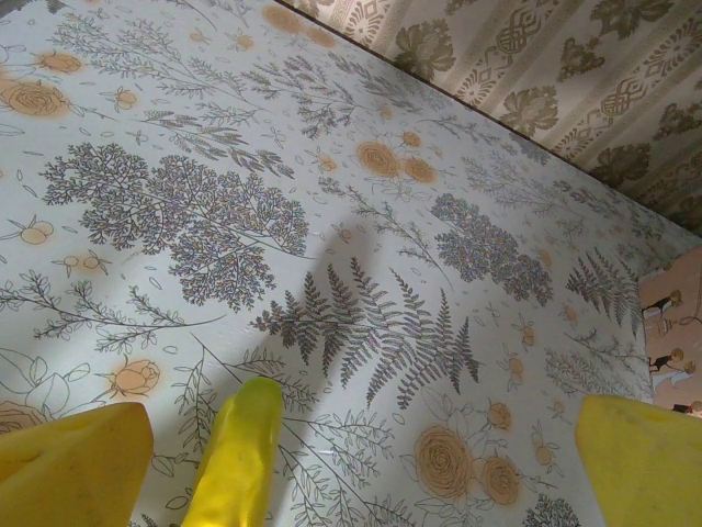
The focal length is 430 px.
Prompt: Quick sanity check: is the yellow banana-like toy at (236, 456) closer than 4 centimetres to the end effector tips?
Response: no

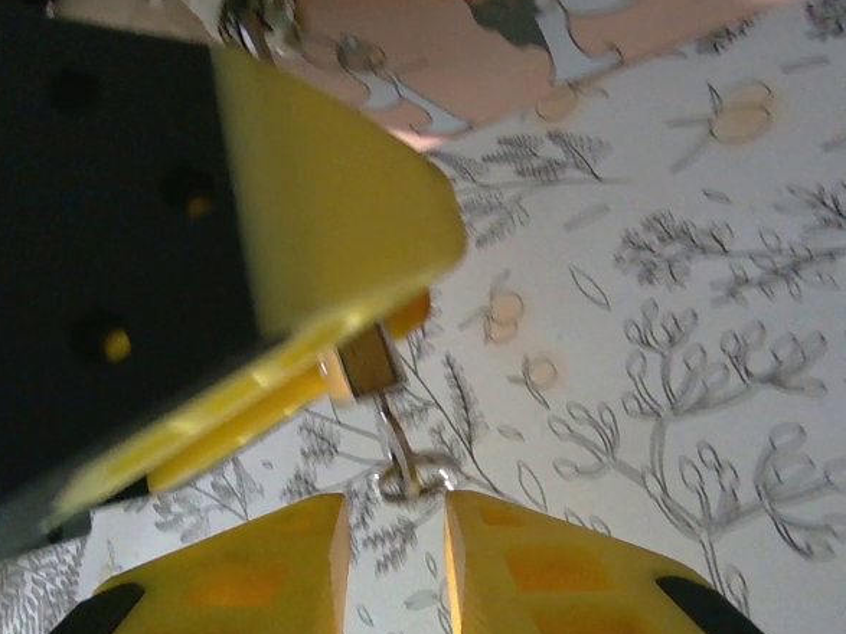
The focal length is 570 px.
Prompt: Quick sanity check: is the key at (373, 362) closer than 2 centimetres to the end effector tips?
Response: no

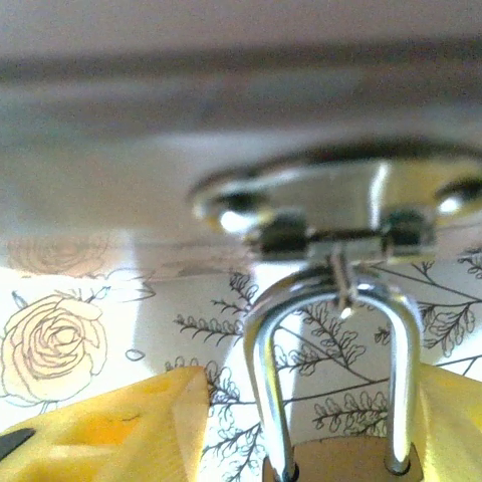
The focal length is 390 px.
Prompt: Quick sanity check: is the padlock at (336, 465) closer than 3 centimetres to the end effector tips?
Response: yes

